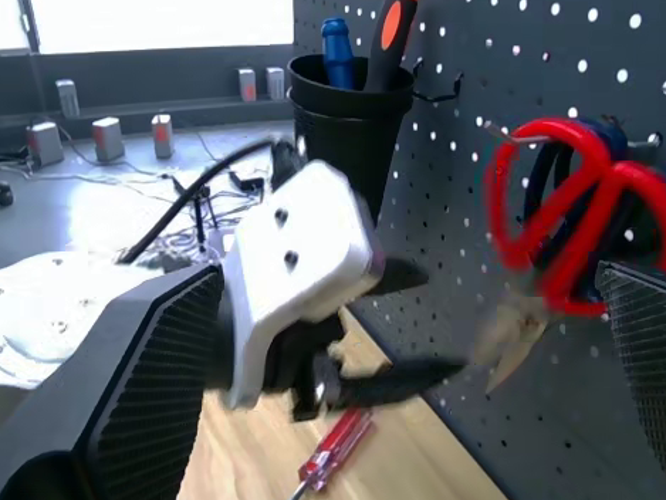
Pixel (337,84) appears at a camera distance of 35.5 cm.
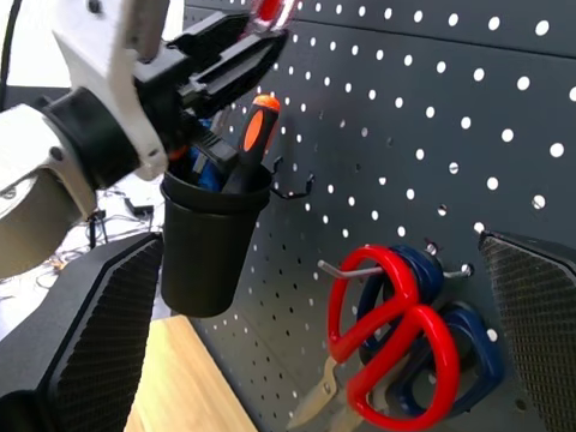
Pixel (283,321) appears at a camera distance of 40.2 cm.
